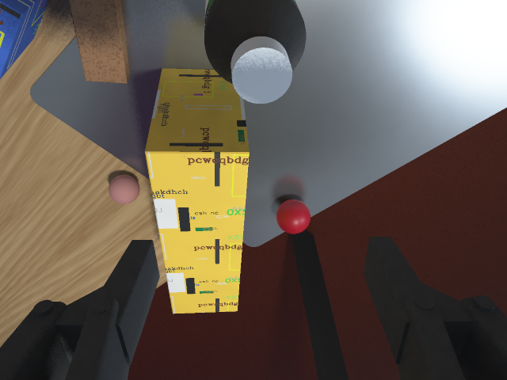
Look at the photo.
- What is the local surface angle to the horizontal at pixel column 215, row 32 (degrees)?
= 59
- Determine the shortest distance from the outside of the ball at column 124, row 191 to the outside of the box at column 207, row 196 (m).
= 0.035
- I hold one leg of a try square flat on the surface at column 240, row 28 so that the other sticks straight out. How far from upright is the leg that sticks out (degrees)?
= 59
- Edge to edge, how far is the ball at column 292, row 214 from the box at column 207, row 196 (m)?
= 0.048
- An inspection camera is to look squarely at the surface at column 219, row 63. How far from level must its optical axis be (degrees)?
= 31
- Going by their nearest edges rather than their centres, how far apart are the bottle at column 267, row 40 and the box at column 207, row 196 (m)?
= 0.034
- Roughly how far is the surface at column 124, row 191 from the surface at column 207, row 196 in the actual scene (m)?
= 0.148
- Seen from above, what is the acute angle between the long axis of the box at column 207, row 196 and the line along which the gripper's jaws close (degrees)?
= 85
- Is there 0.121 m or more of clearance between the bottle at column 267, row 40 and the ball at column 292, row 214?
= Yep
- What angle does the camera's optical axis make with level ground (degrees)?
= 45
